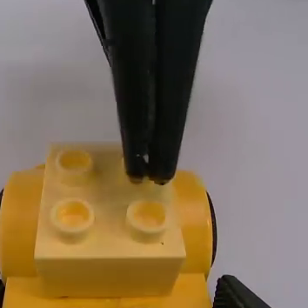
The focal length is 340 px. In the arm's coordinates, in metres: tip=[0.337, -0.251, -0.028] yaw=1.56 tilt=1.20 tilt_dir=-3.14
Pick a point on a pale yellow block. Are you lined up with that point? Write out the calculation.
Pale yellow block: pixel (108, 263)
Going straight down, the gripper lands at: (111, 297)
Gap right in the image ≈ 0.000 m
Gap up in the image ≈ -0.005 m, ignoring height (the point only appears above the landing spot because of the viewpoint)
Image right, in the arm's axes = (cos(yaw), sin(yaw)) = (cos(1.56), sin(1.56)) = (0.011, 1.000)
Image up, in the arm's axes = (-sin(yaw), cos(yaw)) = (-1.000, 0.011)
Move = gap right × image right + gap up × image up = 0.000 × (0.011, 1.000) + (-0.005) × (-1.000, 0.011) = (0.005, 0.000) m
Goal = tip + move = (0.337, -0.251) + (0.005, 0.000) = (0.342, -0.251) m
Distance to move = √(0.005² + 0.000²) = 0.005 m
Lined up (within 0.02 m)? 0.005 < 0.02, so yes
